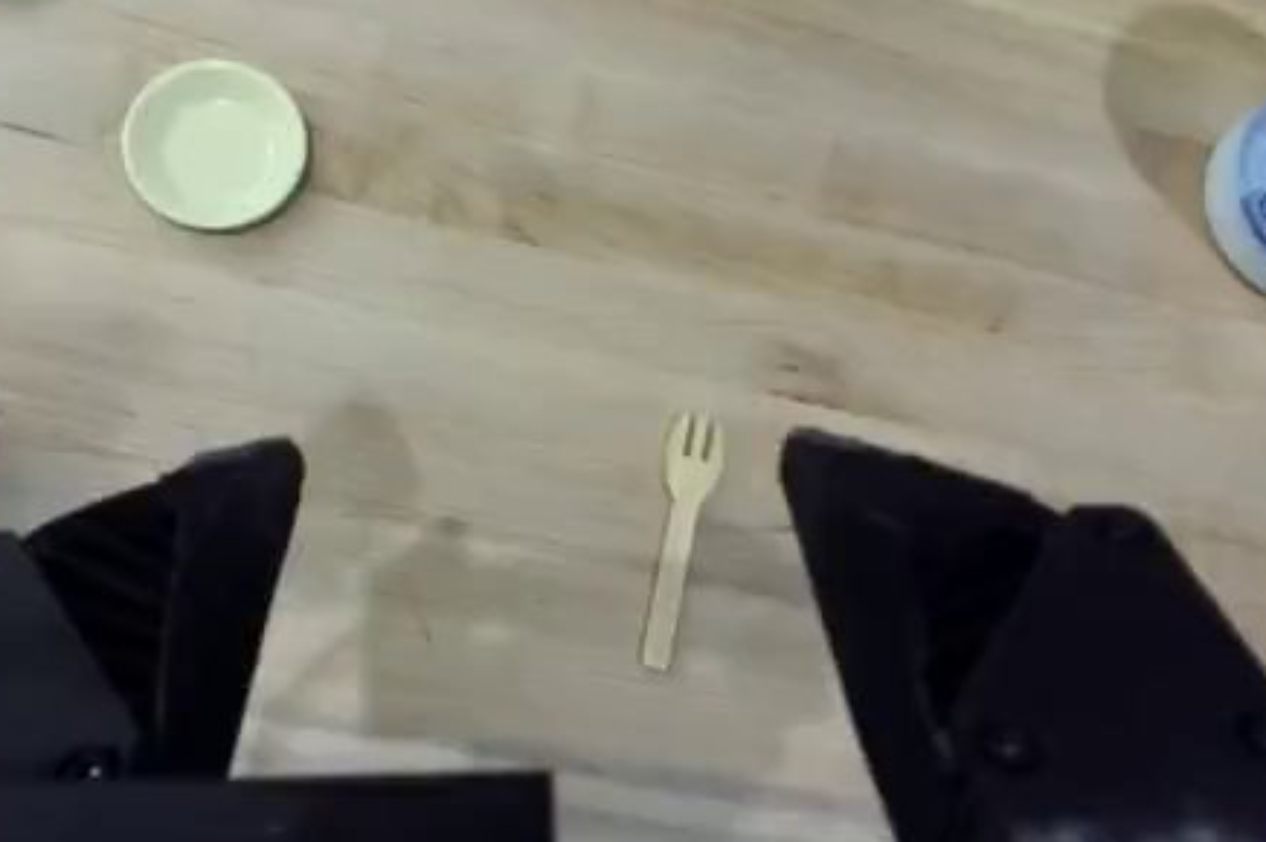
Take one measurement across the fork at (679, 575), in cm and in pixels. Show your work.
Real span ≈ 11.2 cm
Endpoints: (668, 669), (698, 416)
Span in the image = √((698 - 668)² + (669 - 416)²) = 255 px
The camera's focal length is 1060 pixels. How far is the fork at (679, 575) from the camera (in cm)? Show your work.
Depth = focal length · real span / span in the image = 1060 · 11.2 / 255 = 46.6 cm
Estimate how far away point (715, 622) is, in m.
0.47
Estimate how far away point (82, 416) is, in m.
0.45
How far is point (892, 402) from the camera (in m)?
0.50
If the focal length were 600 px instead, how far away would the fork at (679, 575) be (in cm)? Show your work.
Depth = focal length · real span / span in the image = 600 · 11.2 / 255 = 26.4 cm
